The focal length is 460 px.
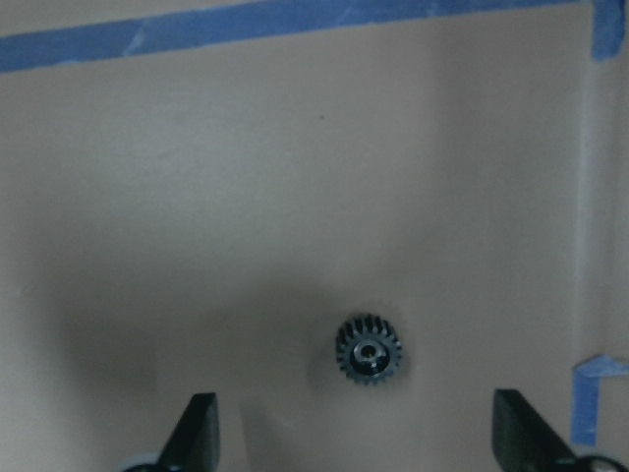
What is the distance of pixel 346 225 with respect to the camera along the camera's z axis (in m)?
0.150

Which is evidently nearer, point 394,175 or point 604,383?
point 394,175

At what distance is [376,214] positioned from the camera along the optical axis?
150 millimetres

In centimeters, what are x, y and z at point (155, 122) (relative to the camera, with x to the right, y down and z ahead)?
(-5.0, -3.6, 14.1)

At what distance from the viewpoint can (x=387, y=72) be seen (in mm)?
138

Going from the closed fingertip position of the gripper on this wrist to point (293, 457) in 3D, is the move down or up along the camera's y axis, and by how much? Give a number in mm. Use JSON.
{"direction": "down", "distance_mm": 26}

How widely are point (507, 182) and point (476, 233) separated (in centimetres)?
1.9

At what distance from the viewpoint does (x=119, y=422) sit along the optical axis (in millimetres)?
168

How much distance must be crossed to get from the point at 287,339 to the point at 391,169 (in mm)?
69

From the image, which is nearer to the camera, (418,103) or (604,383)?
(418,103)

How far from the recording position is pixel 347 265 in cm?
15.4

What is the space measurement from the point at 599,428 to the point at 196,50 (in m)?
0.195

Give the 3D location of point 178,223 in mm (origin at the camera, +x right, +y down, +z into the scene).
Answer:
(-45, -5, 149)

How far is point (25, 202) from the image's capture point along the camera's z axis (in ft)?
0.482

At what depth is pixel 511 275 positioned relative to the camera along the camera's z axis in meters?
0.156

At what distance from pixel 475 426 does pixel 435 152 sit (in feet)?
0.339

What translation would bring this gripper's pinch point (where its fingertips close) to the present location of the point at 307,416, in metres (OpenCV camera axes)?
(-0.016, 0.009, 0.008)

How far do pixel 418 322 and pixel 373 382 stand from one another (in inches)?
1.04

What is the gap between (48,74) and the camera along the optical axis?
0.450ft

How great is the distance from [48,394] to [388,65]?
16.3 cm

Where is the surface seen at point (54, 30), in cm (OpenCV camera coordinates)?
(-7.8, -6.1, 13.4)

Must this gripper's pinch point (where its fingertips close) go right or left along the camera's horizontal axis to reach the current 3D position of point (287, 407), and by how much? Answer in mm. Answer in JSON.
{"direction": "left", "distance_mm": 23}

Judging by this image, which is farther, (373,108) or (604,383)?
(604,383)

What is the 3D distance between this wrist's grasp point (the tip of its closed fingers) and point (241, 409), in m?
0.041

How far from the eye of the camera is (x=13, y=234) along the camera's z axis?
14.9cm
